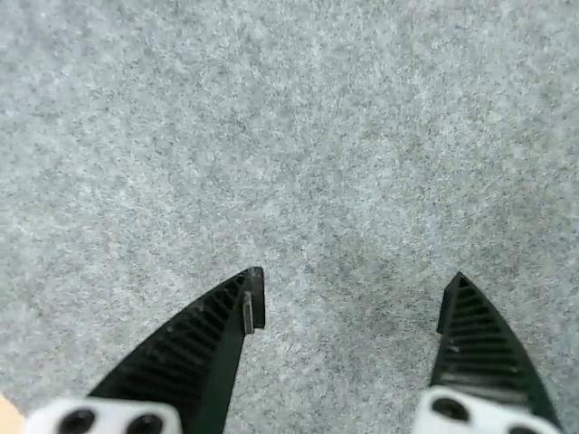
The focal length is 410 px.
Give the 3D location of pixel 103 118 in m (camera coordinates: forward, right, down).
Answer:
(0.174, -0.074, -0.040)

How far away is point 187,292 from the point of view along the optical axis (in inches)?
7.39

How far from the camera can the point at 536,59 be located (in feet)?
0.547

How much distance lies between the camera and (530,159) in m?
0.173

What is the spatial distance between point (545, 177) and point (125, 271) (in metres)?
0.188

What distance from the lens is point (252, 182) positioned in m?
0.178

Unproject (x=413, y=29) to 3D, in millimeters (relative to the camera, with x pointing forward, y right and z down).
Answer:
(166, 54, -74)

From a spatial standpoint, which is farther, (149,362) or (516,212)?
(516,212)

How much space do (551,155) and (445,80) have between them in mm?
55

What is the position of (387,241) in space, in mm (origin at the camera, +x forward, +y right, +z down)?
(181, 48, 13)

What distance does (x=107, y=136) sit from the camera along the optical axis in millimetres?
176

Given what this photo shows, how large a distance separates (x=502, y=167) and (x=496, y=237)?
0.030 m

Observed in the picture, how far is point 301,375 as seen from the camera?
0.631ft

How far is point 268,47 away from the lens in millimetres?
168

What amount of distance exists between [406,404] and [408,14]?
171 millimetres

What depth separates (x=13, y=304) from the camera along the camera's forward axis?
0.190 metres

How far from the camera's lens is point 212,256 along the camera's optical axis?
18.4 cm

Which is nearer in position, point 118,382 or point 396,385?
point 118,382

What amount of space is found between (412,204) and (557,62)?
8.1cm

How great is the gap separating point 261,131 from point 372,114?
47 millimetres
